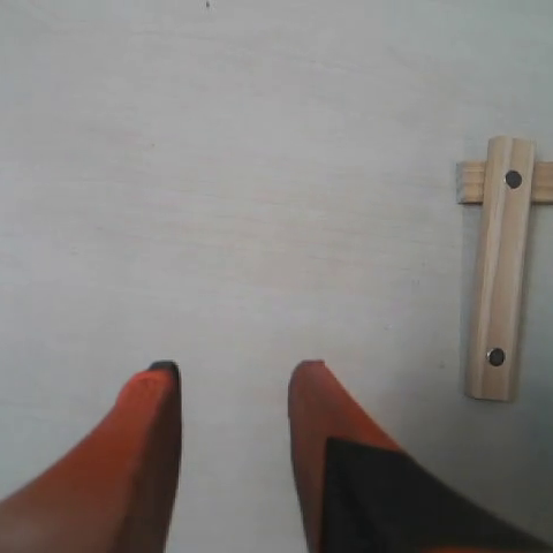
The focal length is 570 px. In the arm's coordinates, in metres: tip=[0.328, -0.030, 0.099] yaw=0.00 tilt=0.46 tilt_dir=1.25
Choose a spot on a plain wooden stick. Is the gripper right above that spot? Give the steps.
Plain wooden stick: at (492, 369)
Where the gripper would land: (195, 351)
Error right in the image: about 0.122 m
Error up in the image: about -0.007 m
Image right, in the arm's axes = (cos(yaw), sin(yaw)) = (cos(0.00), sin(0.00)) = (1.000, 0.000)
Image up, in the arm's axes = (-sin(yaw), cos(yaw)) = (0.000, 1.000)
Move = error right * image right + error up * image up = 0.122 * (1.000, 0.000) + (-0.007) * (0.000, 1.000) = (0.122, -0.007) m
Goal = tip + move = (0.328, -0.030) + (0.122, -0.007) = (0.450, -0.037) m
Length of the move = sqrt(0.122^2 + (-0.007)^2) = 0.122 m
Lined up (within 0.02 m)? 0.122 >= 0.02, so no
